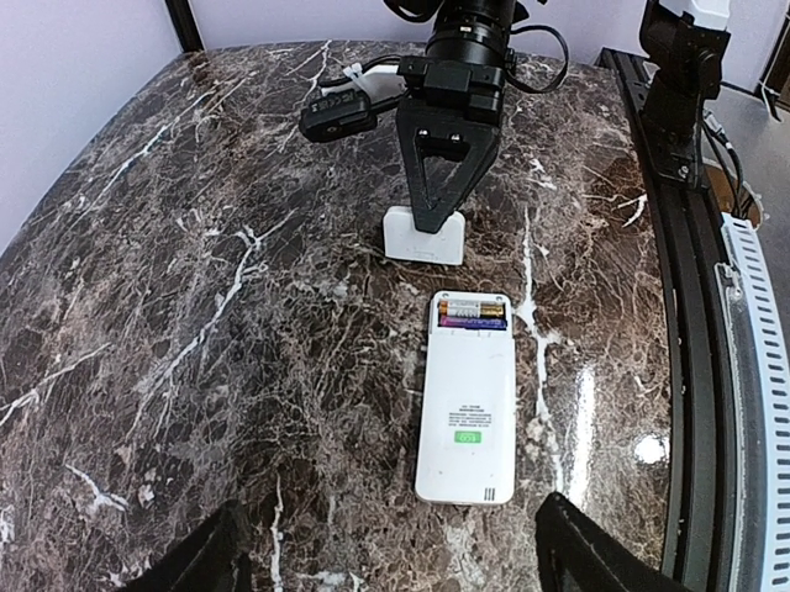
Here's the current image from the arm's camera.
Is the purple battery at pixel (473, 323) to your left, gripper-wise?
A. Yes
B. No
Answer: B.
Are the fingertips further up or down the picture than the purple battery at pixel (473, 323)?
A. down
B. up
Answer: A.
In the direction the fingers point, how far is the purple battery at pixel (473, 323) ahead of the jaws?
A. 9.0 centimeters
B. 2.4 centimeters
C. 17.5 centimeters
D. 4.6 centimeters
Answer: C.
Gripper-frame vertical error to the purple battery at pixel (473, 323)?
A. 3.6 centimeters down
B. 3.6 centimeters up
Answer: A.
